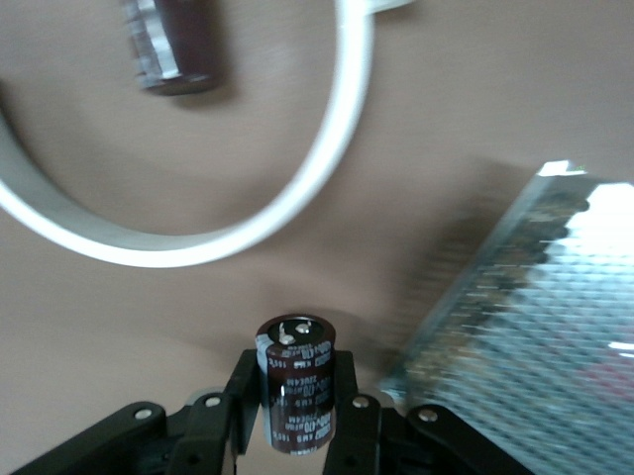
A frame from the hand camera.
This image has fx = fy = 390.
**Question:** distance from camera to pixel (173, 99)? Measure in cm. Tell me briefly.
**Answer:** The estimated depth of pixel (173, 99) from the camera is 15.7cm.

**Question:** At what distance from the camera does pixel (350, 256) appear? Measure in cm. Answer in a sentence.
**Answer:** The distance from the camera to pixel (350, 256) comes out to 17.1cm.

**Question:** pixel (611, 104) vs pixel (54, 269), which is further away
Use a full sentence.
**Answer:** In terms of distance to the camera, between pixel (611, 104) and pixel (54, 269) the larger belongs to pixel (54, 269).

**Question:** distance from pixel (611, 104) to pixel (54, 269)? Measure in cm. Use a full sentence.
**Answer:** The vector from pixel (611, 104) to pixel (54, 269) has a length of 25.0cm.

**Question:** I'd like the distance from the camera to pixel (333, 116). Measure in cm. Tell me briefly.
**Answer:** Pixel (333, 116) sits 13.9cm from the camera.

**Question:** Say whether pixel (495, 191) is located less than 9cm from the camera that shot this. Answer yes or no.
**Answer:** no

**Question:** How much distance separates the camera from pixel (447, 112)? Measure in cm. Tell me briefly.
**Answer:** The range from the camera to pixel (447, 112) is 15.4cm.

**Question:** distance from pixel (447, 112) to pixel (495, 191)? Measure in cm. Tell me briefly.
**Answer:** The real-world distance between pixel (447, 112) and pixel (495, 191) is approximately 3.9cm.

